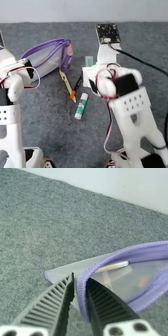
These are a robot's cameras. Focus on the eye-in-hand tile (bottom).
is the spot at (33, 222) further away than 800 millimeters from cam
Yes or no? No
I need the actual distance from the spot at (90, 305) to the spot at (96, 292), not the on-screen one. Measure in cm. 1.1 centimeters
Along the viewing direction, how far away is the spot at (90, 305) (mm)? 101 millimeters
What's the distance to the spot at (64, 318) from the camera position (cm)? 9.7 centimeters
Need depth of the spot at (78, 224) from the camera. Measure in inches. 14.7 inches
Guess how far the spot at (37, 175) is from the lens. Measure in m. 0.417 meters
